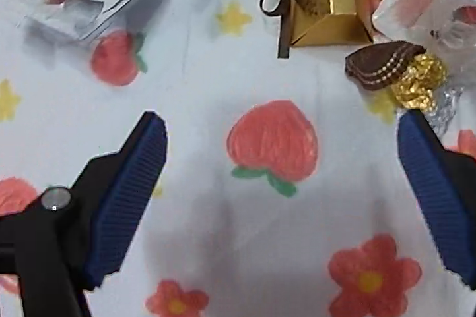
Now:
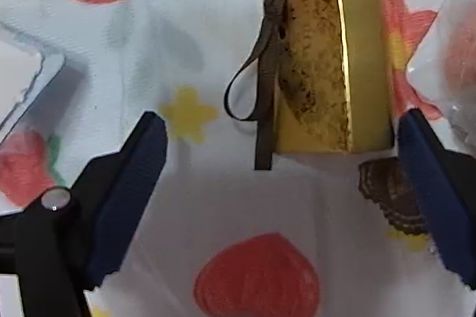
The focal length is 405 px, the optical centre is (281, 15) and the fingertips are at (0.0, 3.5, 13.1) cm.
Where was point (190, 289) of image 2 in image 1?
[224, 141]
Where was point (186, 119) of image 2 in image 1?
[232, 22]
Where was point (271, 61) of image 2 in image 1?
out of view
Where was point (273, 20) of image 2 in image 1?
out of view
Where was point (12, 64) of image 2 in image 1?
out of view
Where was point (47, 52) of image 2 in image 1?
out of view
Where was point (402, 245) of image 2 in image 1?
[378, 119]
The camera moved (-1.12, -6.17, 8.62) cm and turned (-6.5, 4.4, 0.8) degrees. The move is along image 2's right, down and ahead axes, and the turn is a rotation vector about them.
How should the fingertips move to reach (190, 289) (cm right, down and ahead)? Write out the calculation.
Match in image 1: (224, 141)
Lens distortion: too large to triangulate
Estimated depth ≈ 12.7 cm
Right of the camera ≈ -3.5 cm
Down from the camera ≈ 10.6 cm
Offset = (right, down, depth) - fingertips = (-3.5, 10.6, 12.7) - (0.0, 3.5, 13.1) = (-3.5, 7.1, -0.4) cm
Between the fingers? no
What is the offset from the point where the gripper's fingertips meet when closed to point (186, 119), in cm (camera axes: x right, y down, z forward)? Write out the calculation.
Match in image 1: (232, 22)
Lens distortion: small
Corrected for the turn = (232, 22) rotated by (6.5, -4.4, -0.8) degrees = (200, -23)
Disparity in y = -23 - 119 = -142 px
Pixels from centre = -23 - 15 = -38 px
Depth = (focal length × move down - pixels from centre × move ahead) / disparity = (405 × (-6.17) - (-38) × 8.62) / (-142) = (-2498.85 - (-327.56)) / (-142) = -2171.29 / (-142) = 15.3 cm
Right of the camera ≈ -3.7 cm
Down from the camera ≈ 4.1 cm
Offset = (right, down, depth) - fingertips = (-3.7, 4.1, 15.3) - (0.0, 3.5, 13.1) = (-3.7, 0.6, 2.2) cm
Between the fingers? no
